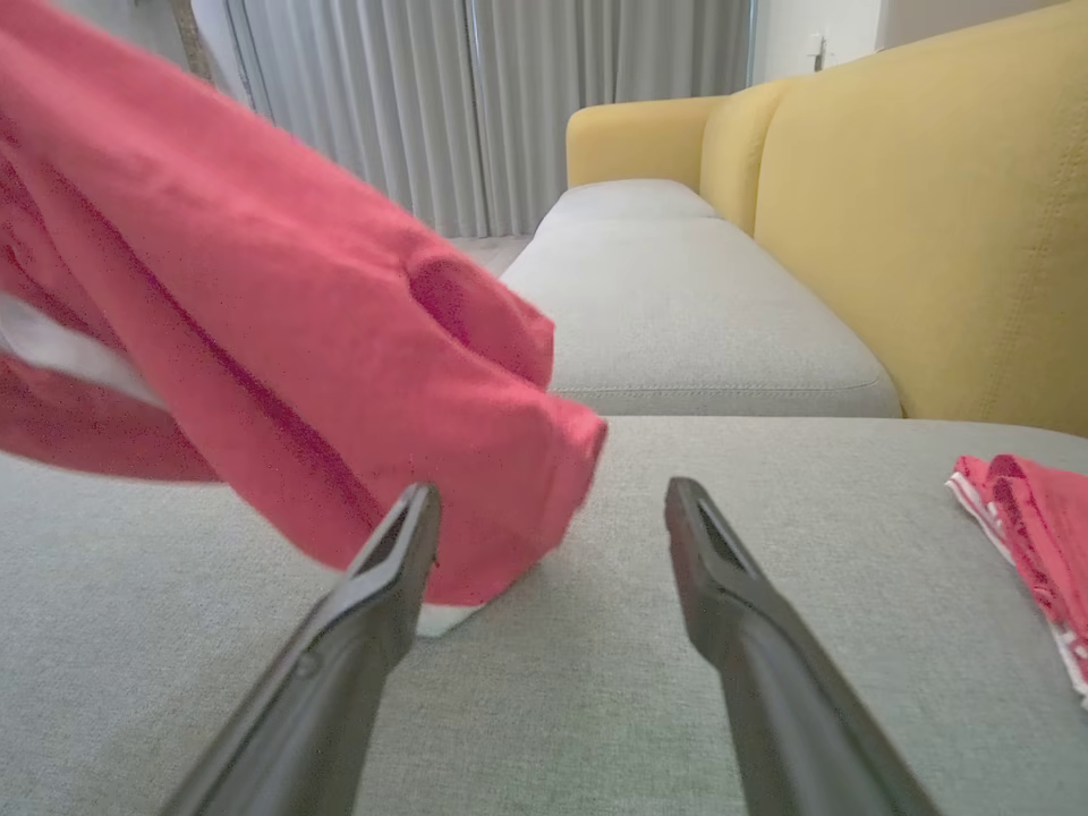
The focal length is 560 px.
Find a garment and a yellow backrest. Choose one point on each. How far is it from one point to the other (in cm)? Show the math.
Garment: at (271, 316), depth ≈ 19.2 cm
Yellow backrest: at (1008, 227), depth ≈ 47.3 cm
Offset in the image plane ≈ 52.2 cm
Depth offset = 47.3 − 19.2 = 28.1 cm
Total distance = √(offset in the image plane² + depth offset²) = √(52.2² + 28.1²) = 59.3 cm
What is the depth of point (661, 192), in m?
2.02
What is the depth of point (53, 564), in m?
0.32
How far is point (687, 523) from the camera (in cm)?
9.4
